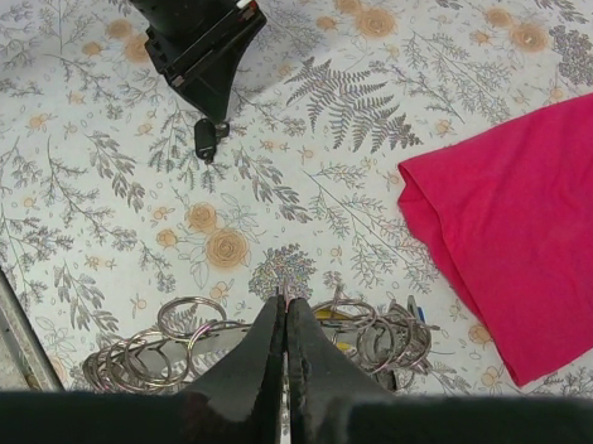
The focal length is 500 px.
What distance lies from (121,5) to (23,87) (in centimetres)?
14.8

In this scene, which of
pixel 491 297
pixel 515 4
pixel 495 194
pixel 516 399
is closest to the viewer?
pixel 516 399

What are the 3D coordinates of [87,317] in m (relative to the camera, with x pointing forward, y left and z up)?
(0.432, 0.186, -0.085)

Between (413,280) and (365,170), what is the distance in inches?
4.68

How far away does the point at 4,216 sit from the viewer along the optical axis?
0.472 m

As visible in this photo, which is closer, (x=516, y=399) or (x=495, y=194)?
(x=516, y=399)

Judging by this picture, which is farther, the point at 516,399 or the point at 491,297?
the point at 491,297

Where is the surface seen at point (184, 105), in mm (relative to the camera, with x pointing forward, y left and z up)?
(523, 117, 122)

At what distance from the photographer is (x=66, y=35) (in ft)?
1.845

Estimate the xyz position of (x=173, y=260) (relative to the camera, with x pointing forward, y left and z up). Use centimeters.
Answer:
(45.4, 11.3, -3.6)

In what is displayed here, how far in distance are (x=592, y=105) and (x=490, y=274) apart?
225 millimetres

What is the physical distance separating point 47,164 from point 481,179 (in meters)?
0.426

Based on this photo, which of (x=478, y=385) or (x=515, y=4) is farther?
(x=515, y=4)

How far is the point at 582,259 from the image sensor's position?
1.429 ft

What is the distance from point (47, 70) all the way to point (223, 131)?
217mm

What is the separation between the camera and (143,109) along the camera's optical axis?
52.2cm

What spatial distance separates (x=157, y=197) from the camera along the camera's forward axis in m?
0.480

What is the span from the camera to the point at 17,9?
579mm

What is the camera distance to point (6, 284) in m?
0.447

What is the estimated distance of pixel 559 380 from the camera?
410mm

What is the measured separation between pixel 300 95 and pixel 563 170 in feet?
0.885

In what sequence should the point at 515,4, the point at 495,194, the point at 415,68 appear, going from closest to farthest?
1. the point at 495,194
2. the point at 415,68
3. the point at 515,4

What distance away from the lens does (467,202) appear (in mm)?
455
